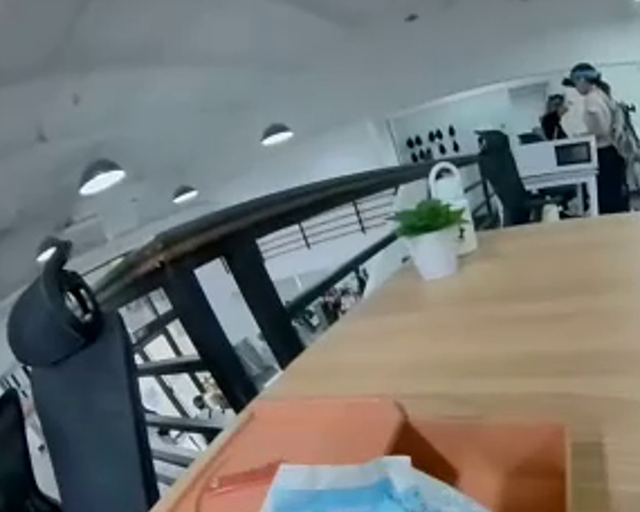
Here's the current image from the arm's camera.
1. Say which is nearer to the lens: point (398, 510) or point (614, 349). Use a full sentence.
Of point (398, 510) and point (614, 349), the lower depth value goes to point (398, 510).
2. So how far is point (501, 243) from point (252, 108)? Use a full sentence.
The estimated distance from point (252, 108) to point (501, 243) is 576cm.
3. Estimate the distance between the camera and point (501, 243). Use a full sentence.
The camera is separated from point (501, 243) by 79cm.
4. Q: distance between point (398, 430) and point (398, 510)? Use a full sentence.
The distance separating point (398, 430) and point (398, 510) is roughly 11cm.
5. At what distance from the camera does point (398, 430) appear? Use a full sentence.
The distance between the lens and point (398, 430) is 18cm.
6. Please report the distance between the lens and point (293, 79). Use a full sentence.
The distance from the camera to point (293, 79) comes out to 591cm.
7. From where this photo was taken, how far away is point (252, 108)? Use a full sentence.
The range from the camera to point (252, 108) is 584cm.
